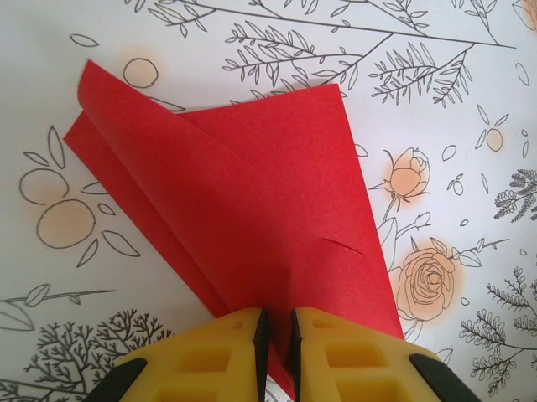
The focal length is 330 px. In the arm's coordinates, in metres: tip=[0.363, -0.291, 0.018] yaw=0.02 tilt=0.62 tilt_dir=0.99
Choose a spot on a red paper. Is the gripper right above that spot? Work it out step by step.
Red paper: at (247, 193)
Spot straight below the gripper: (277, 320)
Gap right in the picture ≈ -0.009 m
Gap up in the picture ≈ 0.036 m
Picture right, in the arm's axes = (cos(yaw), sin(yaw)) = (cos(0.02), sin(0.02)) = (1.000, 0.020)
Picture up, in the arm's axes = (-sin(yaw), cos(yaw)) = (-0.020, 1.000)
Move = gap right × picture right + gap up × picture up = -0.009 × (1.000, 0.020) + 0.036 × (-0.020, 1.000) = (-0.010, 0.036) m
Target = tip + move = (0.363, -0.291) + (-0.010, 0.036) = (0.353, -0.255) m
Length of the move = √((-0.010)² + 0.036²) = 0.037 m
Lined up (within 0.02 m)? 0.037 ≥ 0.02, so no
